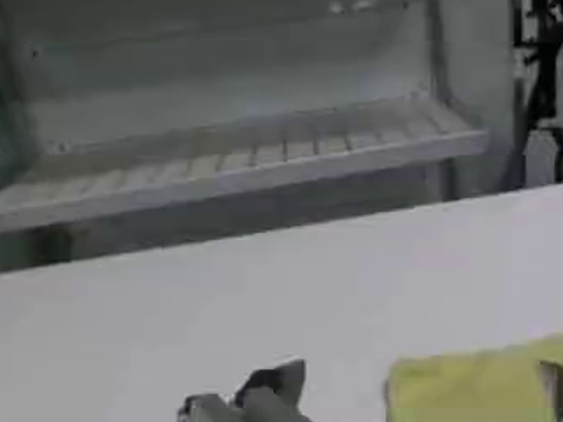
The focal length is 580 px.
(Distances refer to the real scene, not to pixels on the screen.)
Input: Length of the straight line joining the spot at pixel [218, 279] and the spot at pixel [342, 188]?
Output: about 88 cm
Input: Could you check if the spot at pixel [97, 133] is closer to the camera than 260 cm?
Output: yes
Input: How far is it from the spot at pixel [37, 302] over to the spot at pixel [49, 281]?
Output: about 4 cm
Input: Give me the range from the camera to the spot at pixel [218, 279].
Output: about 49 cm
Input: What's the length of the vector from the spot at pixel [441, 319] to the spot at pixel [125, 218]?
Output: about 110 cm
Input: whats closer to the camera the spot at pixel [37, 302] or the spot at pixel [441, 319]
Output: the spot at pixel [441, 319]
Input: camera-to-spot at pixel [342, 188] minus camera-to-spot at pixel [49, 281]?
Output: about 80 cm
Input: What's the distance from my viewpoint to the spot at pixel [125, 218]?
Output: about 138 cm
